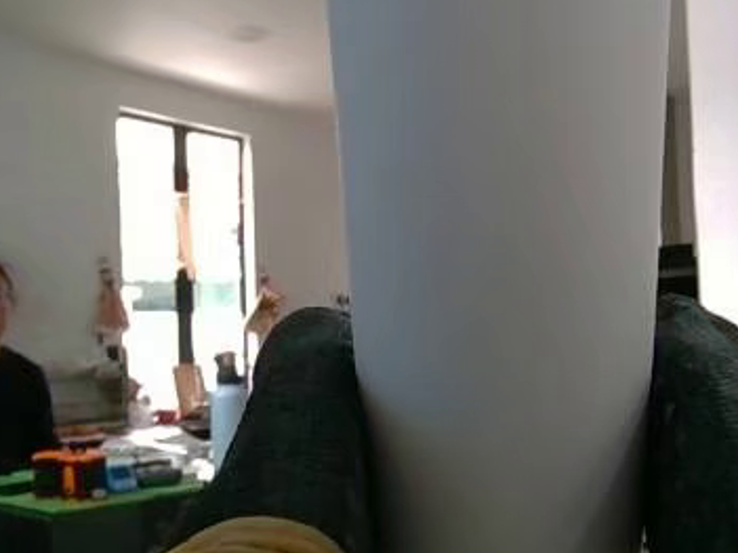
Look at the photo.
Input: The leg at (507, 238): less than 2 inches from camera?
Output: No.
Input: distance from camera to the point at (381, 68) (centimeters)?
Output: 7.1 centimeters.
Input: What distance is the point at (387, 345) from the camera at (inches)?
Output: 3.0 inches.
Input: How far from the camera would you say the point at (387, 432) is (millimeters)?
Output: 80 millimeters.
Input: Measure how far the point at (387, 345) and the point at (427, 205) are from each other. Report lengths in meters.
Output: 0.014 meters.
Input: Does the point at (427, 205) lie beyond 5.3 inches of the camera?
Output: No.
